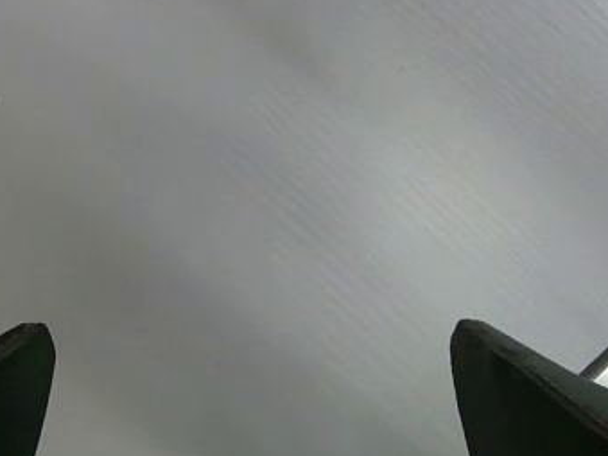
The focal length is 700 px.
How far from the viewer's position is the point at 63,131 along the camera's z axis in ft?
1.060

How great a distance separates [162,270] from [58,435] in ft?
0.356

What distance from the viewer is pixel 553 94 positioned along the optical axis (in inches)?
12.71

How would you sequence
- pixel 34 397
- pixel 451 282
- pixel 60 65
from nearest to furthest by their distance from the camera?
pixel 34 397
pixel 60 65
pixel 451 282

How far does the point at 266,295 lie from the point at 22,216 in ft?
0.410

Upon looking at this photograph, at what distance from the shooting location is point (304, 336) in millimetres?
346

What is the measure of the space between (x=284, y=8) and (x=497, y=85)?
101mm

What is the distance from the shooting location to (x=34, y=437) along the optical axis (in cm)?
13.4

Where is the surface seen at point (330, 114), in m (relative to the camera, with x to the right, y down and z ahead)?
(0.012, -0.052, 0.323)

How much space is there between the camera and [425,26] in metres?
0.316

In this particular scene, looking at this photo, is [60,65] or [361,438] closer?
[60,65]

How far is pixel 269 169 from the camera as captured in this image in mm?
328

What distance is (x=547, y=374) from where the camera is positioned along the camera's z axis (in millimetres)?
111

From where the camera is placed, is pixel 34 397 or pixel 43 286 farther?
pixel 43 286

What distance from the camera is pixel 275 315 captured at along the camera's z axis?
343 millimetres

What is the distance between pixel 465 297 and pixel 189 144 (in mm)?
150

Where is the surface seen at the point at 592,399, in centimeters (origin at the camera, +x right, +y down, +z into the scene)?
(4.0, 2.4, 10.0)

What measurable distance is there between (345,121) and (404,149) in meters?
0.030

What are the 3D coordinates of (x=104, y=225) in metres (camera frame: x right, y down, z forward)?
(-0.096, -0.001, 0.333)

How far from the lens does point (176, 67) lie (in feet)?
1.043

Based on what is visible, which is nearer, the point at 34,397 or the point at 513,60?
the point at 34,397

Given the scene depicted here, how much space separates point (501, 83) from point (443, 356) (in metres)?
0.131

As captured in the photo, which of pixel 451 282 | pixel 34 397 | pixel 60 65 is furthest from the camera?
pixel 451 282
